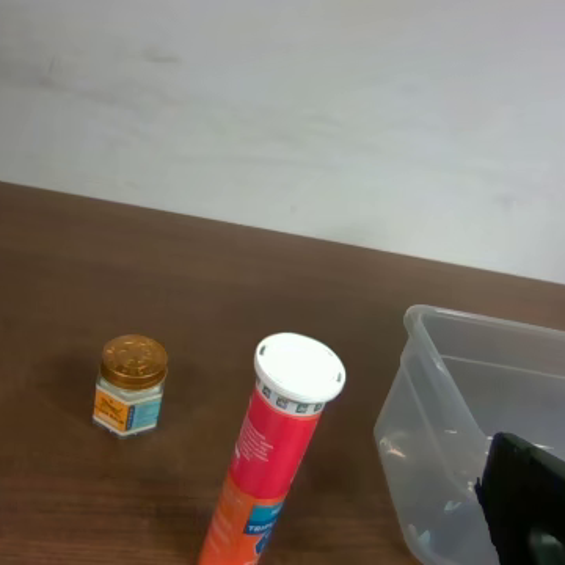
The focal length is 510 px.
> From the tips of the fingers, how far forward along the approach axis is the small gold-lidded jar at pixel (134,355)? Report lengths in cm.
18.0
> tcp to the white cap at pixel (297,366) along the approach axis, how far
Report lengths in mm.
79
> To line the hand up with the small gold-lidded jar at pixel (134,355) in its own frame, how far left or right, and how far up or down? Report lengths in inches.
2.5 to the left, 3.8 down
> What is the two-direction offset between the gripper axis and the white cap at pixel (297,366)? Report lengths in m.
0.021 to the right, 0.034 down
